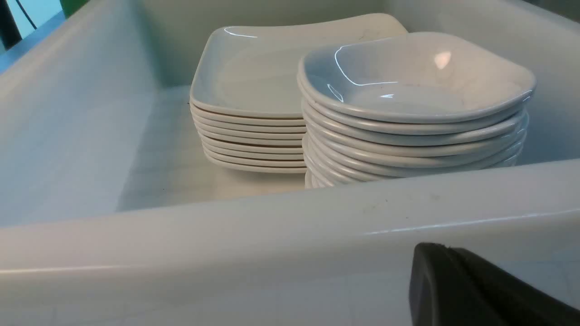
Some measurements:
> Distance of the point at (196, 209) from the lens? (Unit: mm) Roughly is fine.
144 mm
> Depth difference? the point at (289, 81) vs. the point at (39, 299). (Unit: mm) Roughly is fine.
290 mm
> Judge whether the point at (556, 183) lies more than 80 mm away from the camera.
Yes
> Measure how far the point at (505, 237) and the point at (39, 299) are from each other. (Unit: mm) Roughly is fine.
152 mm
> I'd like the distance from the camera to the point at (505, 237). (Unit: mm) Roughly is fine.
136 mm
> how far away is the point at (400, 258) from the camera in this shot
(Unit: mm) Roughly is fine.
135 mm
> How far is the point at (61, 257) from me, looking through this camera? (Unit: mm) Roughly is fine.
130 mm
